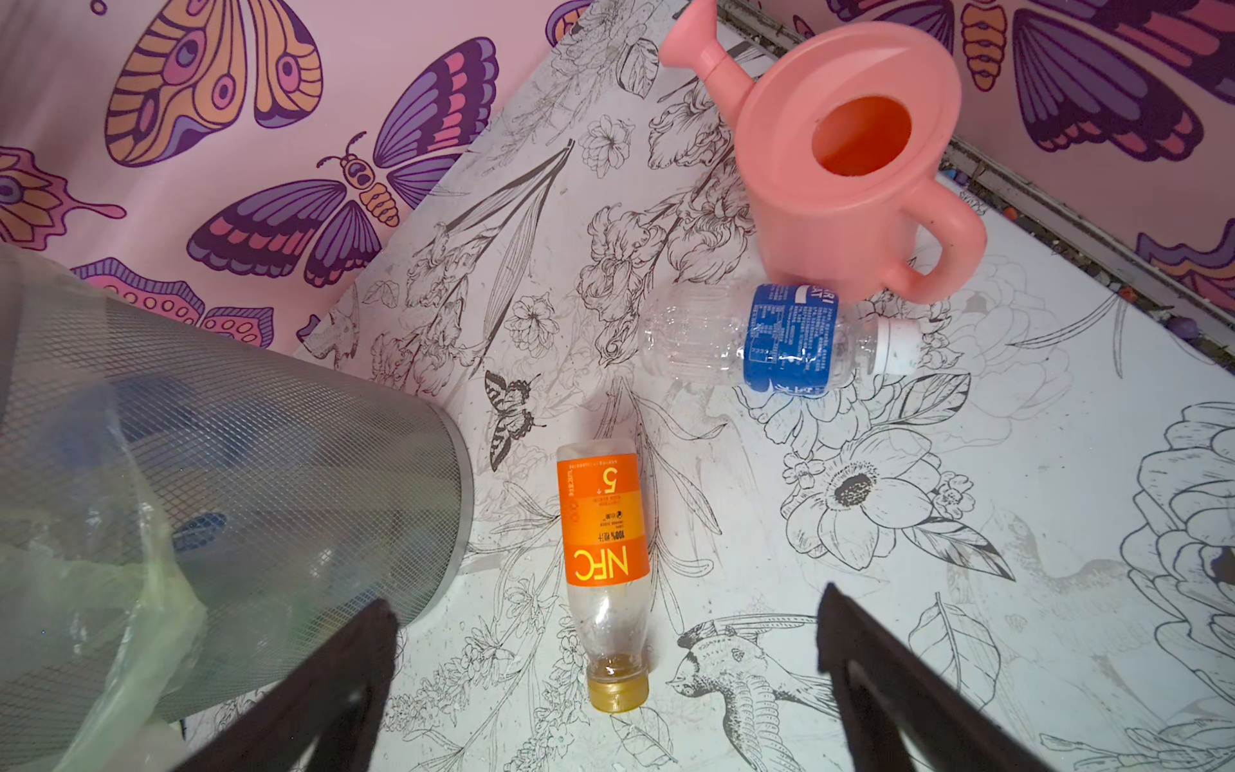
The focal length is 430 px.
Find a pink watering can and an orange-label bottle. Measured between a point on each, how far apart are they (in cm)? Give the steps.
Pink watering can: at (842, 124), depth ≈ 21.3 cm
Orange-label bottle: at (598, 484), depth ≈ 28.7 cm
Difference across the image ≈ 21.8 cm
Depth difference = 28.7 - 21.3 = 7.4 cm
Distance = √(difference across the image² + depth difference²) = √(21.8² + 7.4²) = 23.0 cm
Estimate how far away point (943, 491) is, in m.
0.255
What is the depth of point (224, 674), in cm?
24.8
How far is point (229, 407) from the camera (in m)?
0.249
